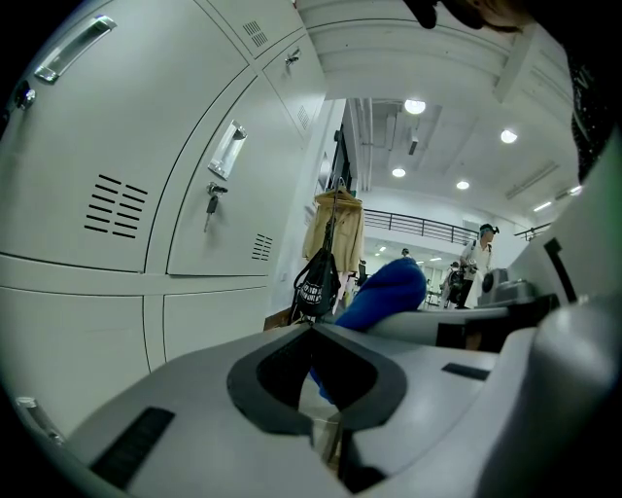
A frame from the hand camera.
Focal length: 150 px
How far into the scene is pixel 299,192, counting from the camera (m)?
around 1.43 m
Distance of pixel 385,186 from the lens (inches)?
around 233 in
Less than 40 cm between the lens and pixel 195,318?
yes
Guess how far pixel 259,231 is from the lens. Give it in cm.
around 33 cm
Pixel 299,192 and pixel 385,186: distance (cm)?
around 615 cm
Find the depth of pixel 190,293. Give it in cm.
around 19 cm
